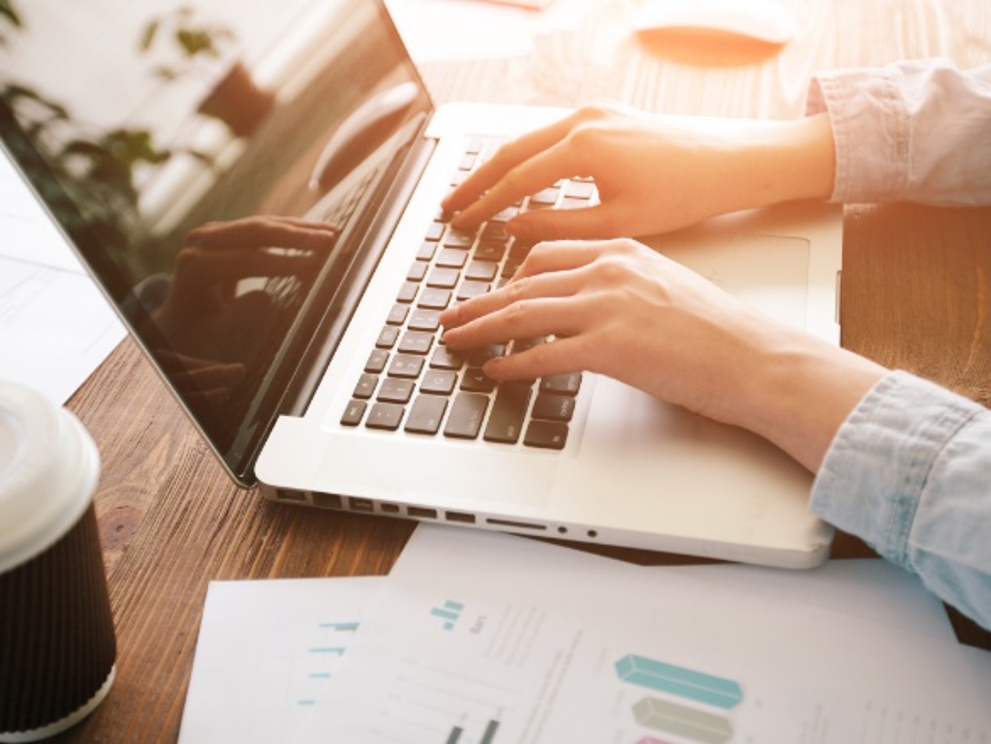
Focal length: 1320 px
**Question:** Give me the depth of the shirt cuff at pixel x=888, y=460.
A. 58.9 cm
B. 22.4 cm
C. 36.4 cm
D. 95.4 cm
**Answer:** A.

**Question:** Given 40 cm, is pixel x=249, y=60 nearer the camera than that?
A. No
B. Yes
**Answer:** A.

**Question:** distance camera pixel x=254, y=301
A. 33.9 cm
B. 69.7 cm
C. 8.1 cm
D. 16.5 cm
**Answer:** B.

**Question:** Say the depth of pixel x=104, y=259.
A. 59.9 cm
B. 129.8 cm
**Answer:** A.

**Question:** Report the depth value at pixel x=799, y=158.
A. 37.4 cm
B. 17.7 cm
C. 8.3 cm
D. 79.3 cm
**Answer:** D.

